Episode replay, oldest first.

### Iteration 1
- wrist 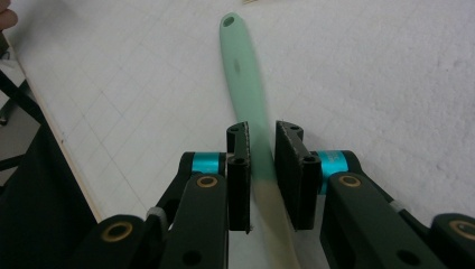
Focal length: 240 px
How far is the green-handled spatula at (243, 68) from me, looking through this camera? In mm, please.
Approximately 132 mm.
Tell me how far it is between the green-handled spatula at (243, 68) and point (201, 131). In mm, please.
Approximately 42 mm.
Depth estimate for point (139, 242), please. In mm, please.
Approximately 49 mm.
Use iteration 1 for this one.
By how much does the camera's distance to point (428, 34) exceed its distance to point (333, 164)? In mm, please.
Approximately 25 mm.

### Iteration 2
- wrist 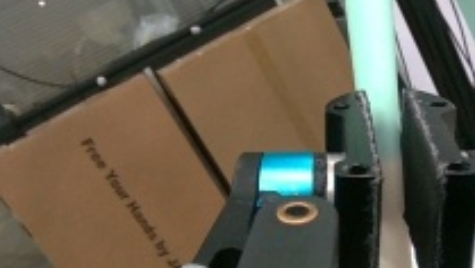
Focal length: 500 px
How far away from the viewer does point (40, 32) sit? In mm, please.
Approximately 2688 mm.
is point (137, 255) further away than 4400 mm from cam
No.
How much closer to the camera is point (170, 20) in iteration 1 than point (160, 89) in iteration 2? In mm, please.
1821 mm.
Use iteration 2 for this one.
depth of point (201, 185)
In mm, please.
Approximately 2055 mm.
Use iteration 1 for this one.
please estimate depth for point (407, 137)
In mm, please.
Approximately 89 mm.
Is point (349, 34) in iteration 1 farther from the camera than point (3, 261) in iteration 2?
No.
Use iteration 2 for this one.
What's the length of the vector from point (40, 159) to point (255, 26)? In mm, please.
Approximately 938 mm.
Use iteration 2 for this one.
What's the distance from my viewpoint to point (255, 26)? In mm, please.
Approximately 2053 mm.
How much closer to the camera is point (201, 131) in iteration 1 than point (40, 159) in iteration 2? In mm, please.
1755 mm.
